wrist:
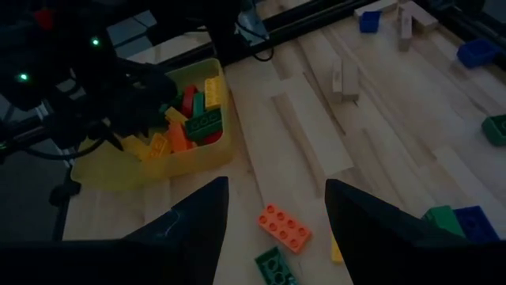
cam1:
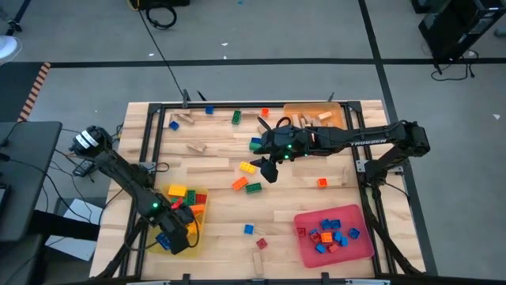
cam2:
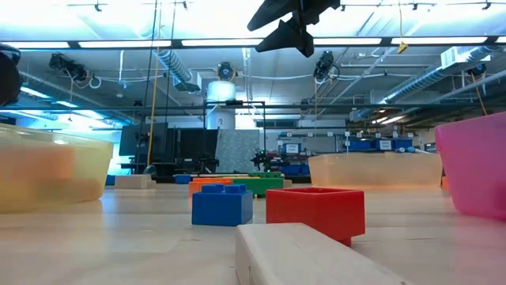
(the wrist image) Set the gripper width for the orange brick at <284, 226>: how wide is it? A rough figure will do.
Best guess: 3 centimeters.
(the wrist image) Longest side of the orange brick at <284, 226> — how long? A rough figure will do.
I'd say 6 centimeters.
